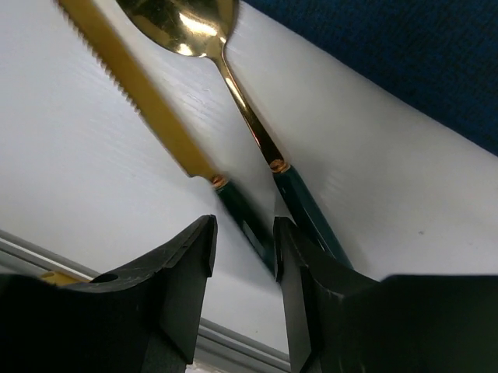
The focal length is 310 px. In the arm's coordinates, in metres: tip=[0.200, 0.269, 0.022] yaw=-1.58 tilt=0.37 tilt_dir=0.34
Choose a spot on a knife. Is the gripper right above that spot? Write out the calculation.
Knife: at (94, 26)
Spot straight below the gripper: (244, 219)
Offset right in the image: about -0.059 m
Offset up in the image: about 0.086 m
Image right, in the arm's axes = (cos(yaw), sin(yaw)) = (cos(-1.58), sin(-1.58)) = (-0.009, -1.000)
Image up, in the arm's axes = (-sin(yaw), cos(yaw)) = (1.000, -0.009)
Move = offset right * image right + offset up * image up = -0.059 * (-0.009, -1.000) + 0.086 * (1.000, -0.009) = (0.087, 0.058) m
Goal = tip + move = (0.200, 0.269) + (0.087, 0.058) = (0.287, 0.327) m
Length of the move = sqrt(0.087^2 + 0.058^2) = 0.105 m
Lined up (within 0.02 m)? 0.105 >= 0.02, so no
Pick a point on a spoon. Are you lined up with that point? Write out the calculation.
Spoon: at (189, 27)
Spot straight below the gripper: (244, 219)
Offset right in the image: about -0.019 m
Offset up in the image: about 0.086 m
Image right, in the arm's axes = (cos(yaw), sin(yaw)) = (cos(-1.58), sin(-1.58)) = (-0.009, -1.000)
Image up, in the arm's axes = (-sin(yaw), cos(yaw)) = (1.000, -0.009)
Move = offset right * image right + offset up * image up = -0.019 * (-0.009, -1.000) + 0.086 * (1.000, -0.009) = (0.086, 0.018) m
Goal = tip + move = (0.200, 0.269) + (0.086, 0.018) = (0.286, 0.287) m
Length of the move = sqrt(0.086^2 + 0.018^2) = 0.088 m
Lined up (within 0.02 m)? 0.088 >= 0.02, so no
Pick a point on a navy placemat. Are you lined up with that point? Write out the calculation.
Navy placemat: at (429, 50)
Spot straight below the gripper: (244, 219)
Offset right in the image: about 0.067 m
Offset up in the image: about 0.079 m
Image right, in the arm's axes = (cos(yaw), sin(yaw)) = (cos(-1.58), sin(-1.58)) = (-0.009, -1.000)
Image up, in the arm's axes = (-sin(yaw), cos(yaw)) = (1.000, -0.009)
Move = offset right * image right + offset up * image up = 0.067 * (-0.009, -1.000) + 0.079 * (1.000, -0.009) = (0.078, -0.068) m
Goal = tip + move = (0.200, 0.269) + (0.078, -0.068) = (0.278, 0.201) m
Length of the move = sqrt(0.078^2 + (-0.068)^2) = 0.103 m
Lined up (within 0.02 m)? 0.103 >= 0.02, so no
